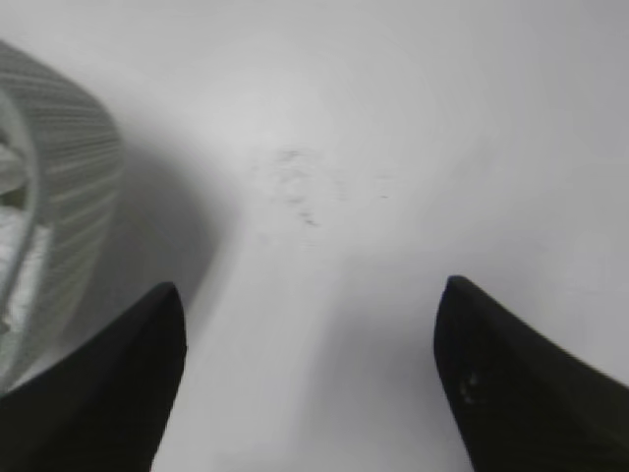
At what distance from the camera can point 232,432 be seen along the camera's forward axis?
0.974 feet

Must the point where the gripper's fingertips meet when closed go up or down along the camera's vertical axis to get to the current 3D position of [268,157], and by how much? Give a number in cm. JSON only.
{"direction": "up", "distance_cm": 6.2}

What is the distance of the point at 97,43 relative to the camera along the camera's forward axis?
11.97 inches

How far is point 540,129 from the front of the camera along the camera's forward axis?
0.919 ft

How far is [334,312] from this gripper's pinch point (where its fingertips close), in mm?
173

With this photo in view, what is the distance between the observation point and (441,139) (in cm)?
28.5

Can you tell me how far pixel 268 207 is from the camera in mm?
295

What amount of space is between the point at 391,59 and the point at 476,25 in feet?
0.170

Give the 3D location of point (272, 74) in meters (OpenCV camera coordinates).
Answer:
(-0.027, -0.088, 0.294)

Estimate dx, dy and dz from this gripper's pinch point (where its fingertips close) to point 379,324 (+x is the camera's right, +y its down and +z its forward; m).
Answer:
(0.039, 0.039, 0.168)

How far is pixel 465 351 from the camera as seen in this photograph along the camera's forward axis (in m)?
0.101

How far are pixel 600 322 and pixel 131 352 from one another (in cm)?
27.4

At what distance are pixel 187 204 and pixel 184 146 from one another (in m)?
0.036

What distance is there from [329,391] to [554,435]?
0.237 meters

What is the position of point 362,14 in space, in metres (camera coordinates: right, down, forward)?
(0.027, -0.122, 0.290)

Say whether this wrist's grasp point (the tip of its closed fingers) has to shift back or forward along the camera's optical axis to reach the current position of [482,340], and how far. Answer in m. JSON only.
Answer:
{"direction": "back", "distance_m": 0.027}

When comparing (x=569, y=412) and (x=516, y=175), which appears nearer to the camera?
(x=569, y=412)

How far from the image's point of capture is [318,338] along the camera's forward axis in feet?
0.959

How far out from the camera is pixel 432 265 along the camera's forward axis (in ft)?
0.938

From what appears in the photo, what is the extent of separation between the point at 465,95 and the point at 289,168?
0.112 m

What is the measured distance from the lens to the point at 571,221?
279 millimetres

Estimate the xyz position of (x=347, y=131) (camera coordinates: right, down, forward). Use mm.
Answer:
(18, -52, 290)

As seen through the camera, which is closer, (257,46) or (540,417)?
(540,417)

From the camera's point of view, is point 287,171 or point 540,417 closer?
point 540,417

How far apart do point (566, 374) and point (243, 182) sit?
0.783 ft
